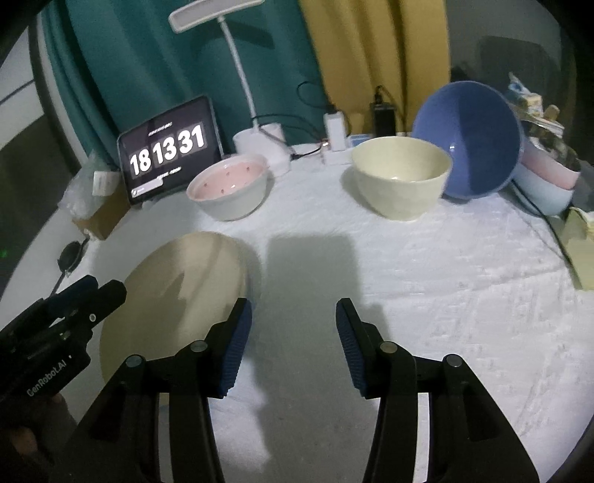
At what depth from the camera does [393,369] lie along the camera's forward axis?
6.2cm

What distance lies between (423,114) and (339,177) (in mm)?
166

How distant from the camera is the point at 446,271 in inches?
7.20

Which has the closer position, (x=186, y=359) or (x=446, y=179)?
(x=186, y=359)

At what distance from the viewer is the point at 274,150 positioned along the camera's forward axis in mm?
384

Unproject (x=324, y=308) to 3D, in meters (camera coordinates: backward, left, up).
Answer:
(-0.192, -0.026, -0.057)

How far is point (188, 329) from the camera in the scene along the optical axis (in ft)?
0.646

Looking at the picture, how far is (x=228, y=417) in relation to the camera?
0.137 meters

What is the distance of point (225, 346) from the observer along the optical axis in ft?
0.256

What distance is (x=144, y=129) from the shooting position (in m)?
0.376

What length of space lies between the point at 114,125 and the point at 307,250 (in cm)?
63.0

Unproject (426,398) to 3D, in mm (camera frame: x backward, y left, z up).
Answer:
(-115, -95, -111)

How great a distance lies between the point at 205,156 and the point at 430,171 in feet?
1.272

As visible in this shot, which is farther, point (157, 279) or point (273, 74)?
point (273, 74)

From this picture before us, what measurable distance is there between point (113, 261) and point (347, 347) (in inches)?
16.30

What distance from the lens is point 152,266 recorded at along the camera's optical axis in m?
0.242

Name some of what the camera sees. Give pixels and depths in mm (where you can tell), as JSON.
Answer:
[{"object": "pink-lined white bowl", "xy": [230, 191]}, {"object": "cream bowl", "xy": [401, 177]}, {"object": "clock", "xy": [169, 151], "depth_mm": 394}, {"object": "blue bowl", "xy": [470, 139], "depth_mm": 245}]

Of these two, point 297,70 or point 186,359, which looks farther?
point 297,70
